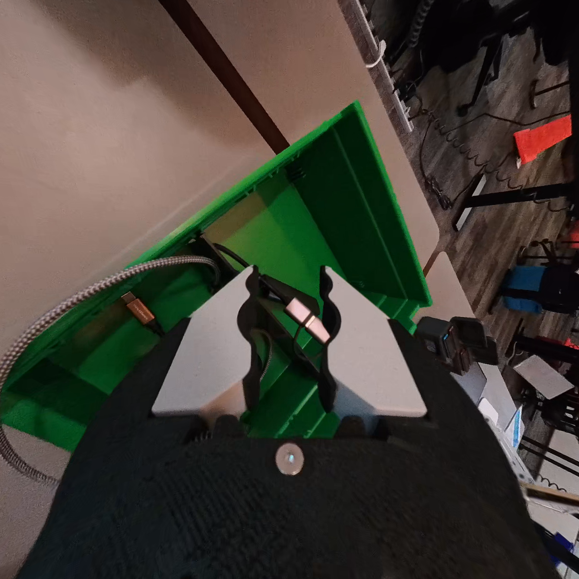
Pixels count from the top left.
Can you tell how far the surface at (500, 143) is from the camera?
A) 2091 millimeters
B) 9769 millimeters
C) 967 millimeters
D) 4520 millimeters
A
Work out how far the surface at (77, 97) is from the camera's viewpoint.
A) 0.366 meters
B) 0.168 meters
B
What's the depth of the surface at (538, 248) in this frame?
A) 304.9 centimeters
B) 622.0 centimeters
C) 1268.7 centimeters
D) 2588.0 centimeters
A
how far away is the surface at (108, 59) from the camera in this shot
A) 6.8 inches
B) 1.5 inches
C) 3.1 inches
A
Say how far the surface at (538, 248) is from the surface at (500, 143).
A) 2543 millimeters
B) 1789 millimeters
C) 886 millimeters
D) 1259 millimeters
B
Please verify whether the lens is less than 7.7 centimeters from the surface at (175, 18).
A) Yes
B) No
B
